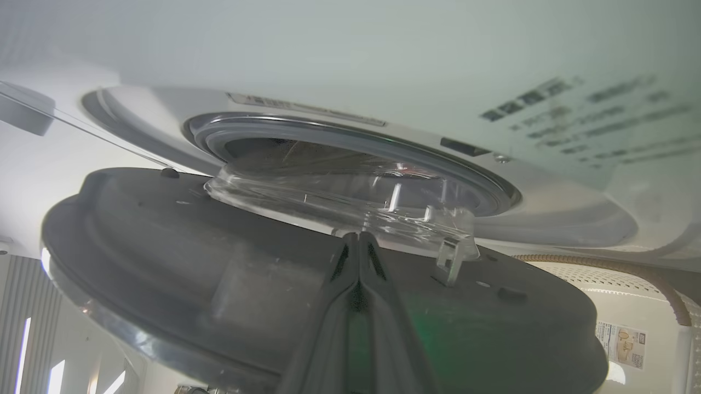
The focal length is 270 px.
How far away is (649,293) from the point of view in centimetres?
36.0

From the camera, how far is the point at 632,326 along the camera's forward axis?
0.370 meters

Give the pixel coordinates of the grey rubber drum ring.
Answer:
(350,139)

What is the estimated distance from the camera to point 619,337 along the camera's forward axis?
0.383 m

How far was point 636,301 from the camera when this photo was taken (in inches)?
14.70
